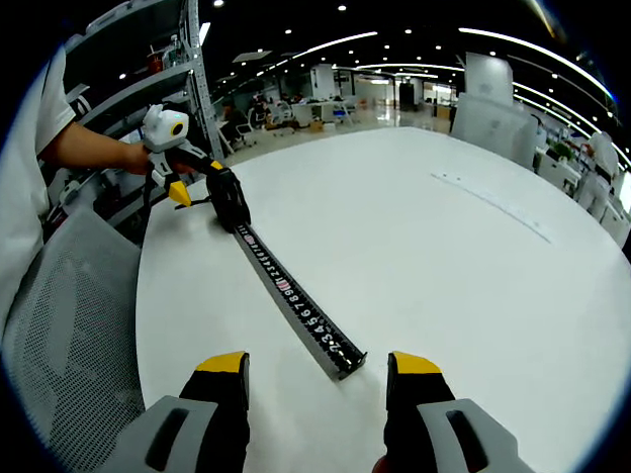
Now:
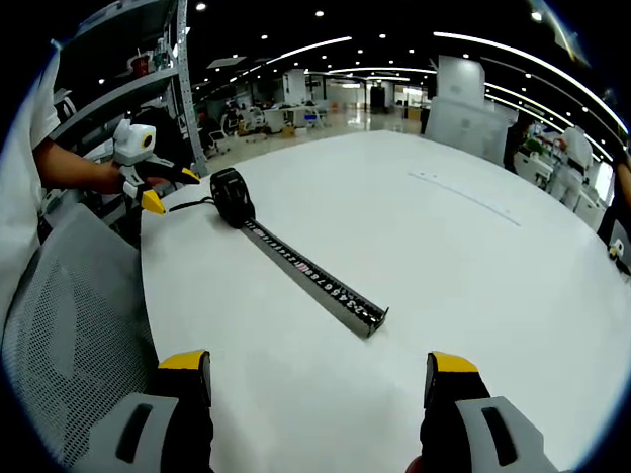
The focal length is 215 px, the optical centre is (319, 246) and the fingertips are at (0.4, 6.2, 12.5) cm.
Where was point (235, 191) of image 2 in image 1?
[226, 193]
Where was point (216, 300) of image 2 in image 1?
[195, 312]
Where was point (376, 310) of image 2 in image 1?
[354, 351]
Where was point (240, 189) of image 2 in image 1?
[231, 192]
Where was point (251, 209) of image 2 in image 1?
[246, 213]
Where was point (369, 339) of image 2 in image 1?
[342, 382]
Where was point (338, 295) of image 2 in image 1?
[314, 325]
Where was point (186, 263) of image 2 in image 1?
[176, 268]
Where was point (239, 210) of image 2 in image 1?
[233, 214]
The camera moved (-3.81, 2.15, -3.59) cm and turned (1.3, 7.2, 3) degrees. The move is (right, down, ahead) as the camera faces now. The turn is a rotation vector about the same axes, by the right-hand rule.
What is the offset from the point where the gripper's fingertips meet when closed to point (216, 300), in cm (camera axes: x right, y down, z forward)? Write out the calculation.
Match in image 1: (195, 312)
Lens distortion: too large to triangulate
Depth by eye ≈ 20.0 cm
Right of the camera ≈ -10.7 cm
Down from the camera ≈ 5.6 cm
Offset = (right, down, depth) − fingertips = (-10.7, 5.6, 20.0) − (0.4, 6.2, 12.5) = (-11.1, -0.6, 7.5) cm
Is that point where the fingertips would close? no
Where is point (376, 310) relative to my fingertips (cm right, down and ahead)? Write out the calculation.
Match in image 1: (354, 351)
Lens distortion: small
With the camera's turn undone = (354, 351) rotated by (-1.3, -7.2, -3) degrees = (332, 354)
Shift in x = 332 − 376 = -44 px
Pixels from centre = 332 − 319 = 13 px
Depth = (focal length × move right − pixels from centre × move ahead) ÷ shift = (215 × (-3.81) − 13 × (-3.59)) ÷ (-44) = (-819.15 − (-46.67)) ÷ (-44) = -772.48 ÷ (-44) = 17.6 cm
Right of the camera ≈ 4.9 cm
Down from the camera ≈ 5.5 cm
Offset = (right, down, depth) − fingertips = (4.9, 5.5, 17.6) − (0.4, 6.2, 12.5) = (4.5, -0.7, 5.1) cm
Is that point where the fingertips would close? no
